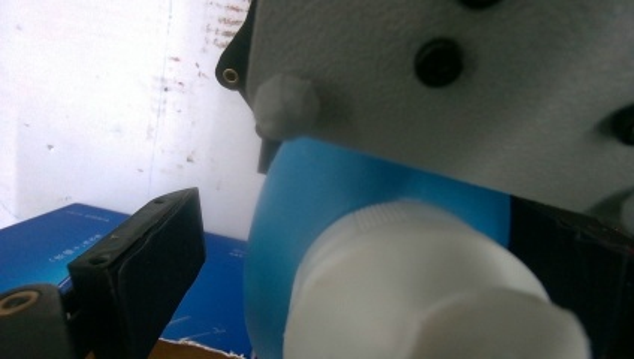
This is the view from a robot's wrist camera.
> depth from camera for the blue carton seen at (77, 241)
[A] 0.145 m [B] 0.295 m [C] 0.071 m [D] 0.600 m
B
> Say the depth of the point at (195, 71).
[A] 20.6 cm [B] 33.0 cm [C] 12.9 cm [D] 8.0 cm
B
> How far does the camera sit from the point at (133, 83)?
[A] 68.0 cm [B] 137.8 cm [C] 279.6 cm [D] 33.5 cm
D
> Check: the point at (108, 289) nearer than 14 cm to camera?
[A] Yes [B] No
A
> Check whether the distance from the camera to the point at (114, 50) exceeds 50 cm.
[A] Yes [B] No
B
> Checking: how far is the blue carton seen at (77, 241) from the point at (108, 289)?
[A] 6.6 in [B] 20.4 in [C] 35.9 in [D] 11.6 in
D
